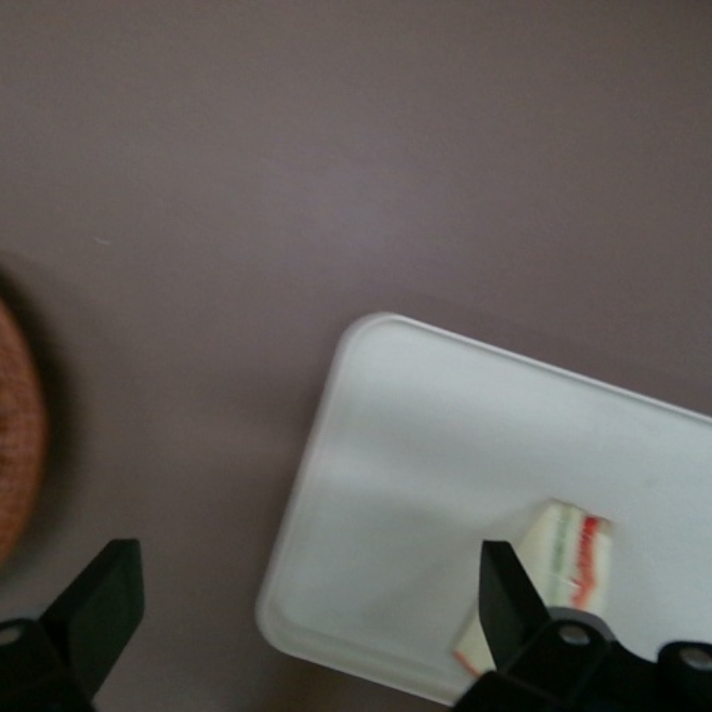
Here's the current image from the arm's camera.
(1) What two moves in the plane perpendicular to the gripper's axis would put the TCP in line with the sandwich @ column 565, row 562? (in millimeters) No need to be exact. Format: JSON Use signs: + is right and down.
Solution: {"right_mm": 158, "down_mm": 125}
